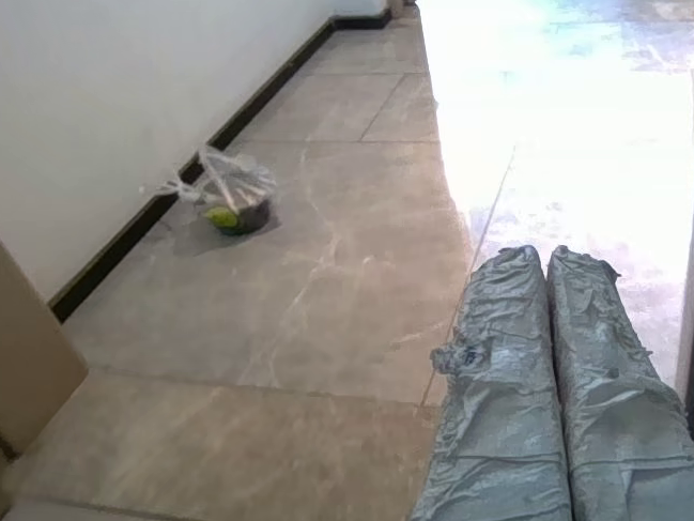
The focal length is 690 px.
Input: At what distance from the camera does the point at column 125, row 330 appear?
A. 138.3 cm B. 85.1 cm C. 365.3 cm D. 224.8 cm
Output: A
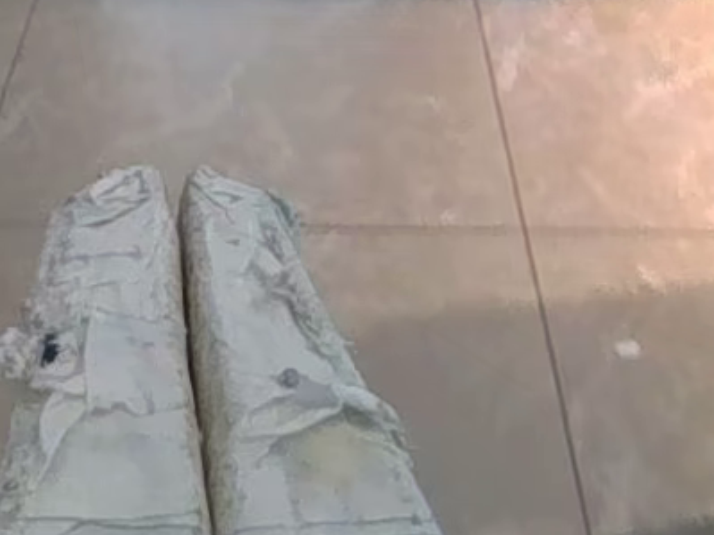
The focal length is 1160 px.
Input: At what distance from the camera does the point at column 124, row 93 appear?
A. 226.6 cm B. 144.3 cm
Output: B
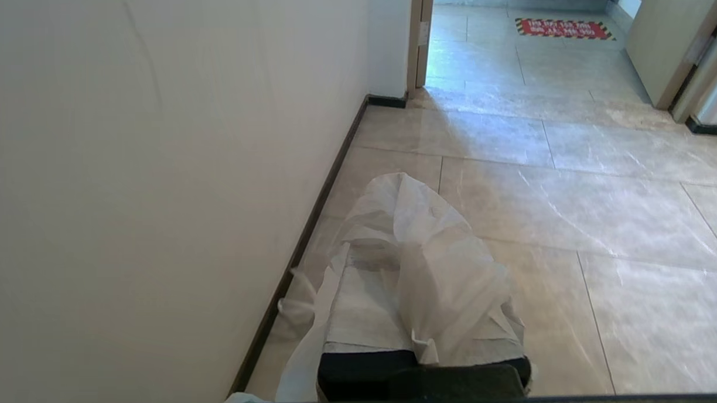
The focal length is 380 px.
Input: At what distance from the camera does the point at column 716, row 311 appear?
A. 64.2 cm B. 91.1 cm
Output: B
